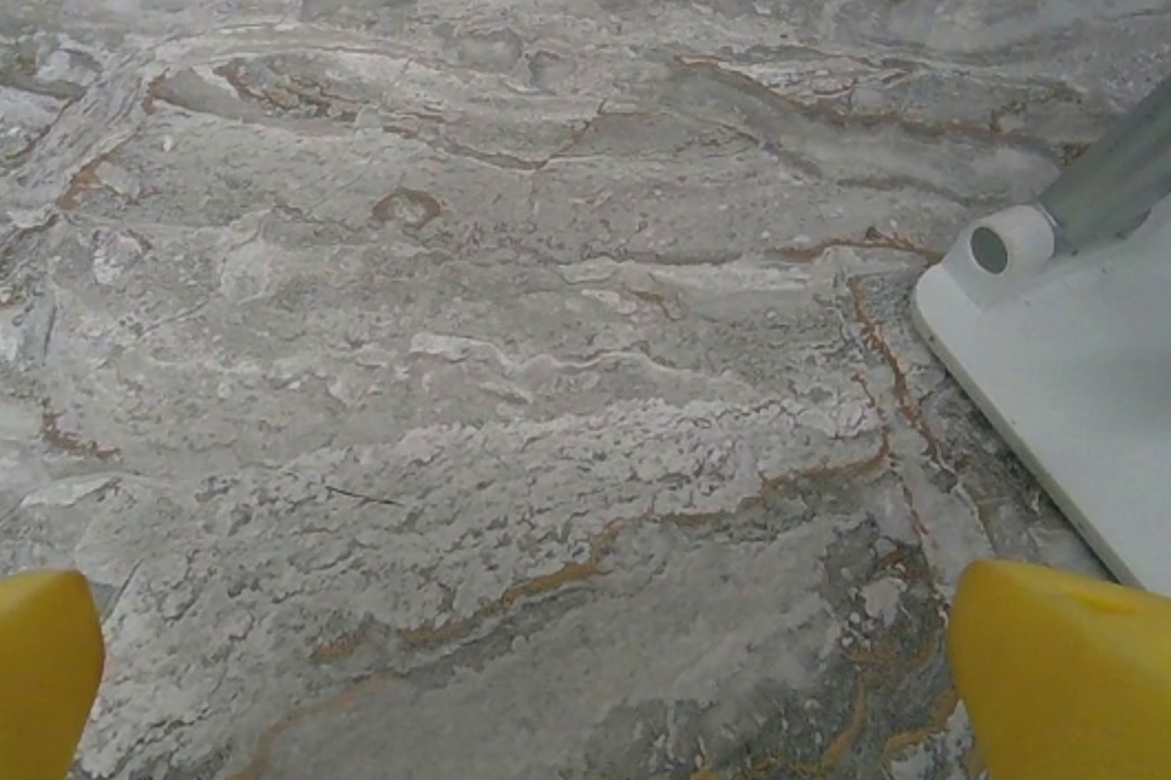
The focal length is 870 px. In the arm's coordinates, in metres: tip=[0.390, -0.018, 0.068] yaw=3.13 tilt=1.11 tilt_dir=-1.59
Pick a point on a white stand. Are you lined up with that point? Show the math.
White stand: pixel (1085, 354)
Spot straight below the gripper: (523, 714)
Error right in the image ≈ 0.111 m
Error up in the image ≈ 0.061 m
Image right, in the arm's axes = (cos(yaw), sin(yaw)) = (cos(3.13), sin(3.13)) = (-1.000, 0.012)
Image up, in the arm's axes = (-sin(yaw), cos(yaw)) = (-0.012, -1.000)
Move = error right · image right + error up · image up = 0.111 · (-1.000, 0.012) + 0.061 · (-0.012, -1.000) = (-0.112, -0.060) m
Target = tip + move = (0.390, -0.018) + (-0.112, -0.060) = (0.278, -0.078) m
Distance to move = √((-0.112)² + (-0.060)²) = 0.127 m
Lined up (within 0.02 m)? 0.127 ≥ 0.02, so no
